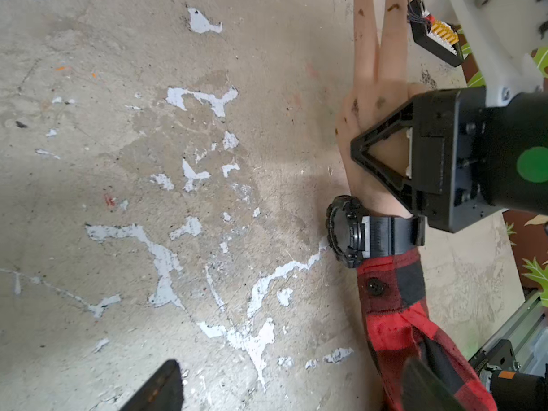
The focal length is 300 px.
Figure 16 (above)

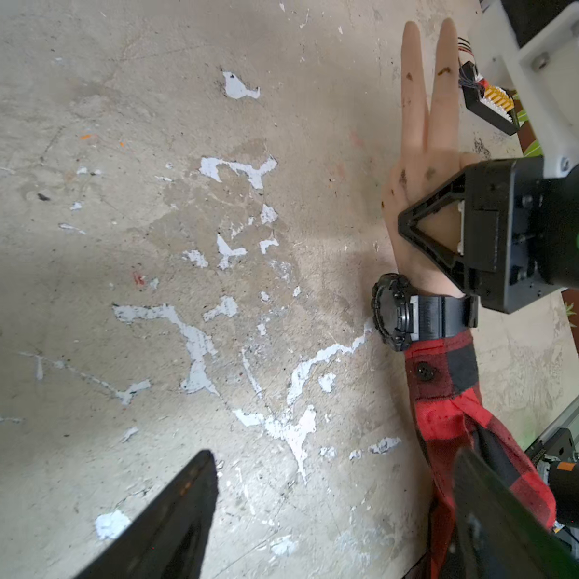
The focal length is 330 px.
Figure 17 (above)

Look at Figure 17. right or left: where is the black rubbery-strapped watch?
Right
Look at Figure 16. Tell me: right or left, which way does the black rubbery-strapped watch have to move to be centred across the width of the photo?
Left
